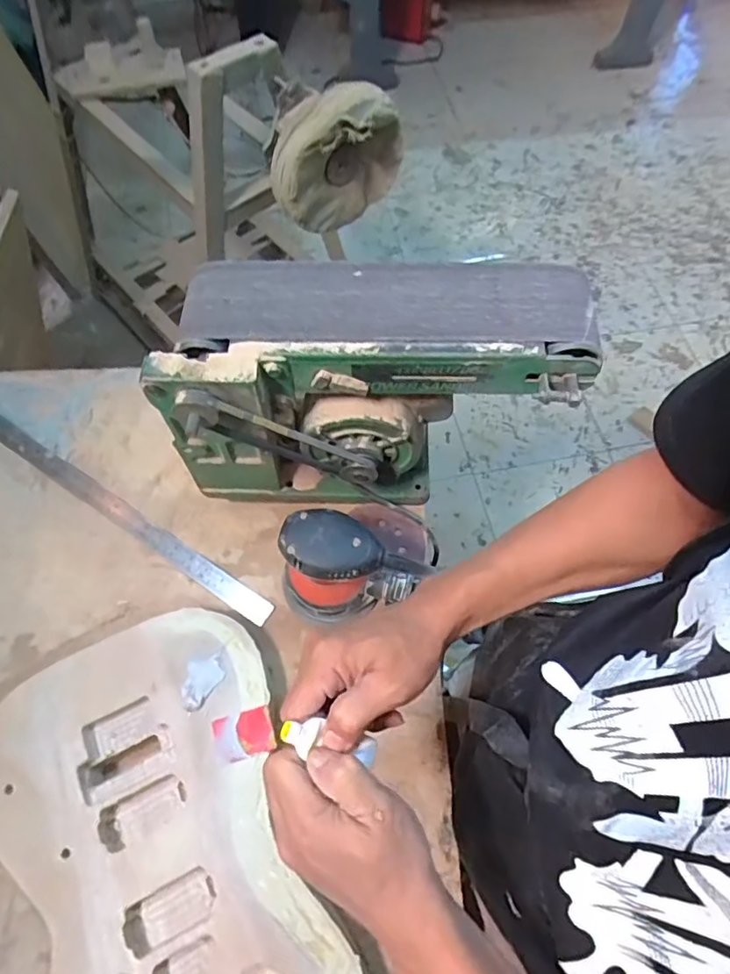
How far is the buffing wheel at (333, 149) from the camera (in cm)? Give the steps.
Endpoints: (337, 82), (337, 230)
Physical size ≈ 27.6 cm
Apparent size = 230 - 82 = 148 px
Focal length ≈ 560 px
Distance = focal length · physical size / apparent size = 560 · 27.6 / 148 = 104.4 cm
